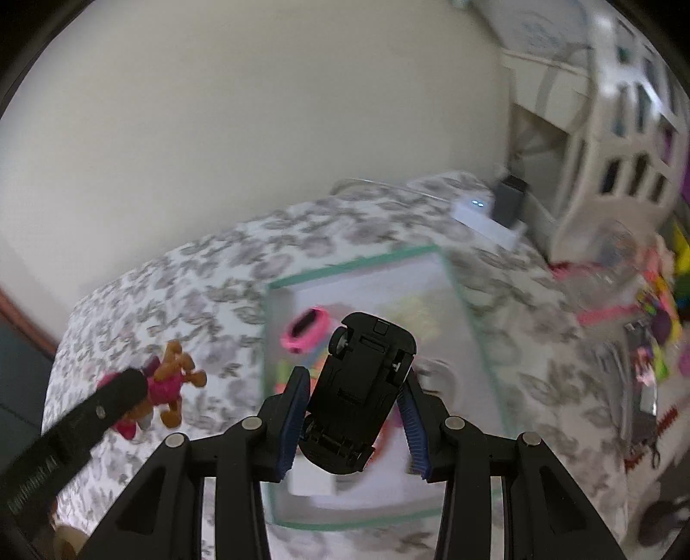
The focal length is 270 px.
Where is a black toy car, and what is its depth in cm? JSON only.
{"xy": [360, 390], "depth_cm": 9.9}
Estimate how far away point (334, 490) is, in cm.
19.2
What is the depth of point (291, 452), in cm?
7.6
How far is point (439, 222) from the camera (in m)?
0.390
